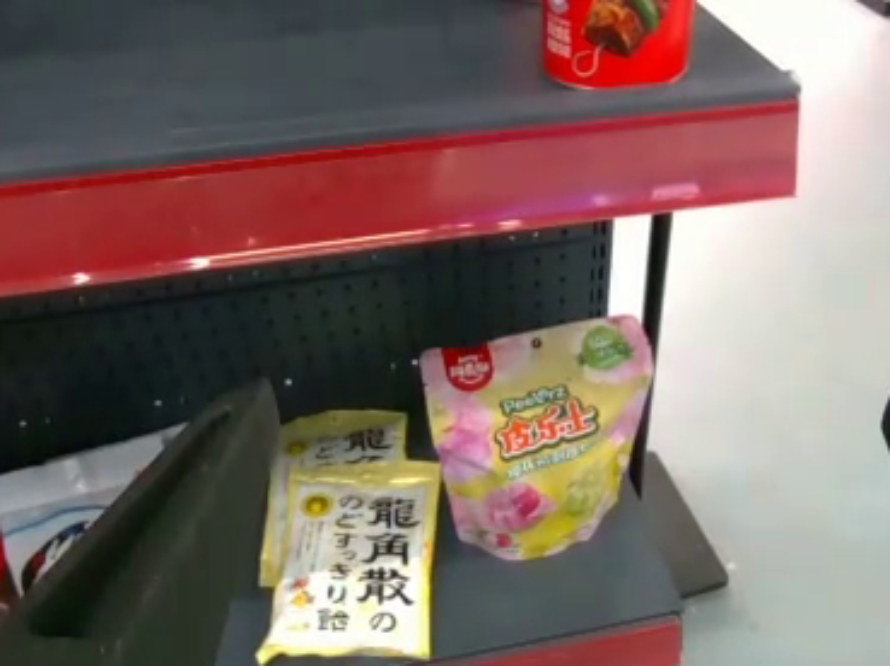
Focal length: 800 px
What's the yellow packet at (x=355, y=589)'s width? Answer: 11.9 cm.
